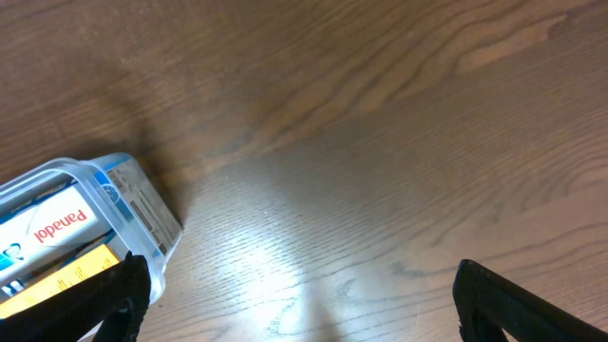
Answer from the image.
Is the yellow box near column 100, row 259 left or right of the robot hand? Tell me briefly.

Confirmed: left.

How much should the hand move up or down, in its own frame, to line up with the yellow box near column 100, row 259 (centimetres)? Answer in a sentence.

Go 9.8 centimeters down.

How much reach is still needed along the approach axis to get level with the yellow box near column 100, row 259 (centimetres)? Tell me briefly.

Approximately 12.2 centimeters.

